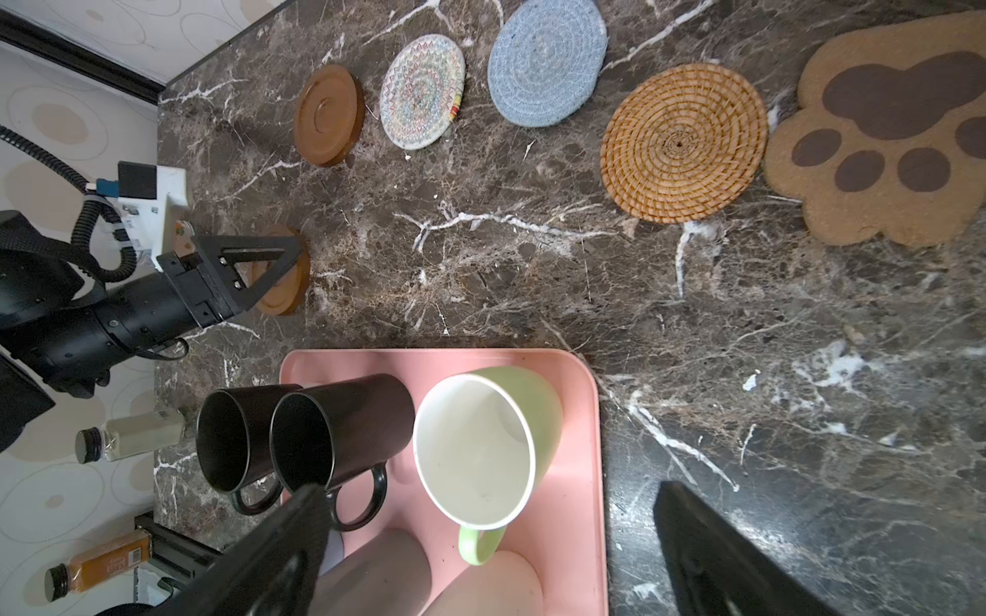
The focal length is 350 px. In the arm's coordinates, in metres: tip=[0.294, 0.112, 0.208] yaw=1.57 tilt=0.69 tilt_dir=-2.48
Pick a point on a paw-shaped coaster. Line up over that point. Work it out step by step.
Paw-shaped coaster: pixel (878, 152)
Where the gripper would land: (604, 388)
Gap right in the picture ≈ 0.159 m
Gap up in the picture ≈ 0.139 m
Picture right, in the arm's axes = (cos(yaw), sin(yaw)) = (cos(1.57), sin(1.57)) = (0.001, 1.000)
Picture up, in the arm's axes = (-sin(yaw), cos(yaw)) = (-1.000, 0.001)
Move = gap right × picture right + gap up × picture up = 0.159 × (0.001, 1.000) + 0.139 × (-1.000, 0.001) = (-0.139, 0.159) m
New position = tip + move = (0.294, 0.112) + (-0.139, 0.159) = (0.155, 0.271) m
Length of the move = √((-0.139)² + 0.159²) = 0.211 m
Already lined up (within 0.02 m)? 0.211 ≥ 0.02, so no
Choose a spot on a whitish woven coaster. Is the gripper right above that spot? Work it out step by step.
Whitish woven coaster: pixel (426, 73)
Where the gripper would land: (604, 388)
Gap right in the picture ≈ -0.163 m
Gap up in the picture ≈ 0.285 m
Picture right, in the arm's axes = (cos(yaw), sin(yaw)) = (cos(1.57), sin(1.57)) = (0.001, 1.000)
Picture up, in the arm's axes = (-sin(yaw), cos(yaw)) = (-1.000, 0.001)
Move = gap right × picture right + gap up × picture up = -0.163 × (0.001, 1.000) + 0.285 × (-1.000, 0.001) = (-0.285, -0.163) m
New position = tip + move = (0.294, 0.112) + (-0.285, -0.163) = (0.009, -0.051) m
Length of the move = √((-0.285)² + (-0.163)²) = 0.328 m
Lined up (within 0.02 m)? 0.328 ≥ 0.02, so no
